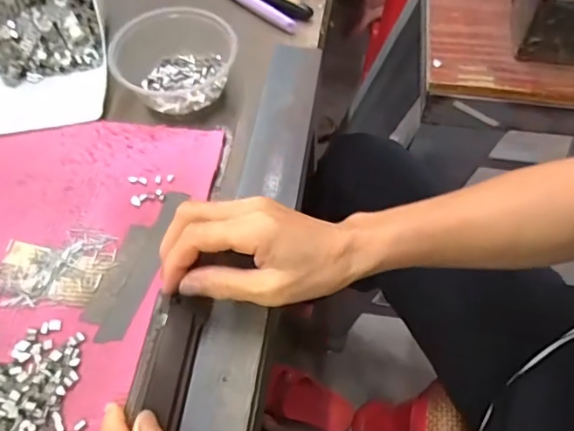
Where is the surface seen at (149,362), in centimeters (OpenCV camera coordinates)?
(-8.4, 9.1, 32.1)

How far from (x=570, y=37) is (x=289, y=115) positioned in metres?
0.31

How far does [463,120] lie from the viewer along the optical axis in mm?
569

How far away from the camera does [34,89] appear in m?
0.48

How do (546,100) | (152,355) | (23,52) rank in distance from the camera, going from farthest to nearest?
1. (546,100)
2. (23,52)
3. (152,355)

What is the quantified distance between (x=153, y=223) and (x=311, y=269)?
142 millimetres

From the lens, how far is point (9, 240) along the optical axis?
1.288 feet

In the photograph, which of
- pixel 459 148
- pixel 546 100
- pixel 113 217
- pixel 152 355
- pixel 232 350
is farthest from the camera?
pixel 459 148

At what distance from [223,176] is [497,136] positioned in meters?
0.35

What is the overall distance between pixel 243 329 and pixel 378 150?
302 millimetres

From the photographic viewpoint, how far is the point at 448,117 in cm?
56.8

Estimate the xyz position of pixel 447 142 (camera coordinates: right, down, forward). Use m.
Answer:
(0.196, -0.088, 0.604)

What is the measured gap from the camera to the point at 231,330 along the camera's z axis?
36.3 cm

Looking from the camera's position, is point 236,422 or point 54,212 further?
point 54,212

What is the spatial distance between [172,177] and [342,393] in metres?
0.73

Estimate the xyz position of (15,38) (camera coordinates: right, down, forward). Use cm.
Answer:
(-24.9, -16.3, 47.8)

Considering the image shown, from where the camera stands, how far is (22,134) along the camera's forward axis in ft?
1.46

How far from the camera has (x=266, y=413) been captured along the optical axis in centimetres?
96.1

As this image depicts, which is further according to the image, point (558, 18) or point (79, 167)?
point (558, 18)

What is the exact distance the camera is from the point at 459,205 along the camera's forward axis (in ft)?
1.19

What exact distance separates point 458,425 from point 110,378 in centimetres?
38.8

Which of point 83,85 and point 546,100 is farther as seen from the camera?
point 546,100

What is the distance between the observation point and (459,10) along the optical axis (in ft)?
1.91
